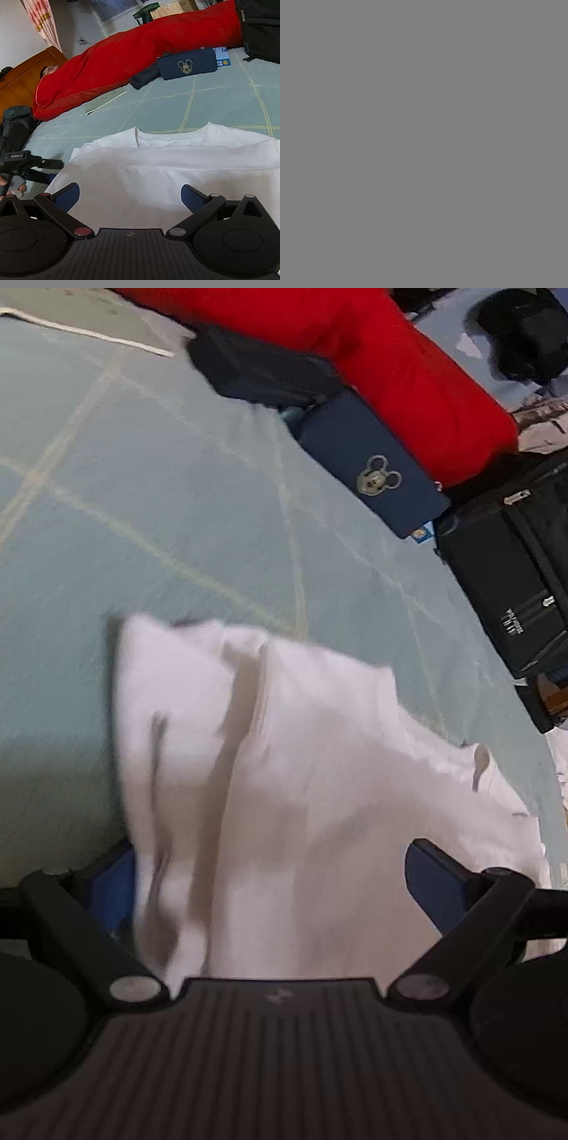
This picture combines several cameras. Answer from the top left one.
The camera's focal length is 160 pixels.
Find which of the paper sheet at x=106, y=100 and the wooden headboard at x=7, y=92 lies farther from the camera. That would be the wooden headboard.
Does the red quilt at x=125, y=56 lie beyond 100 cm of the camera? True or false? false
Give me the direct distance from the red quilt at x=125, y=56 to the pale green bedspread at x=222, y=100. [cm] Just about 53.4 cm.
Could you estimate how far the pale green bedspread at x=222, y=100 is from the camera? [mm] About 294 mm.
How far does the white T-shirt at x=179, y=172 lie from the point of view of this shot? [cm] 18.3 cm.
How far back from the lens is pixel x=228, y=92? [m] Maybe 0.309 m.
